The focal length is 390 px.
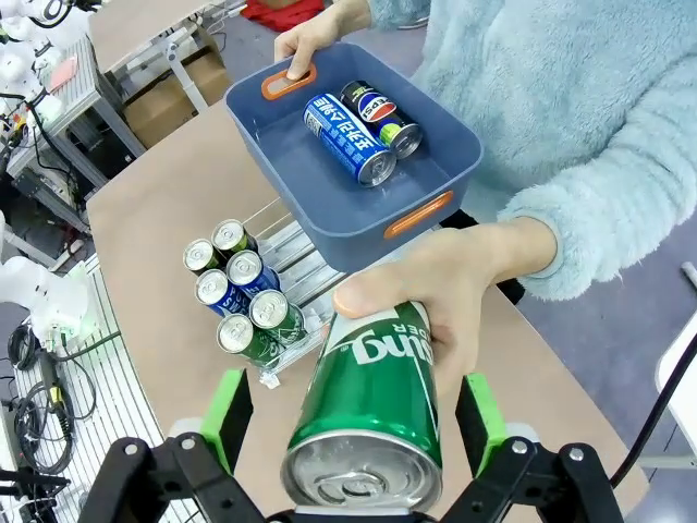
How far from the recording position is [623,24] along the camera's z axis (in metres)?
0.26

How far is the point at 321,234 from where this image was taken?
345 millimetres

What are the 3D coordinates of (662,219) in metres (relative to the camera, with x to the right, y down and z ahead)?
(0.309, -0.051, 0.292)

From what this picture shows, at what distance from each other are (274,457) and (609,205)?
548mm

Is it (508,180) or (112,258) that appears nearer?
(508,180)

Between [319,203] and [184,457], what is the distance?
373 mm

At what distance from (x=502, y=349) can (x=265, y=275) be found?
36.9 cm

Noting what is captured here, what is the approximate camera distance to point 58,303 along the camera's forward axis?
0.78 meters

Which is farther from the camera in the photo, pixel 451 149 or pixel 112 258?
pixel 112 258

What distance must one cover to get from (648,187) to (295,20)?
8.996 feet

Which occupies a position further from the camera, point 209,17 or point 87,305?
point 209,17

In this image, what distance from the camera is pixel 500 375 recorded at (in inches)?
21.33

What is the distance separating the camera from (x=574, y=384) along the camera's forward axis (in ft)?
1.69

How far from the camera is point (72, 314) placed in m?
0.82

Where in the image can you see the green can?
(376, 369)

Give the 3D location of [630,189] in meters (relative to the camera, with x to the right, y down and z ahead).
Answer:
(0.263, -0.076, 0.292)

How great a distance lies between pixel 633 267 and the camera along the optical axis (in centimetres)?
142.4

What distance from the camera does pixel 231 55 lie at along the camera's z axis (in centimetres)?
243.1
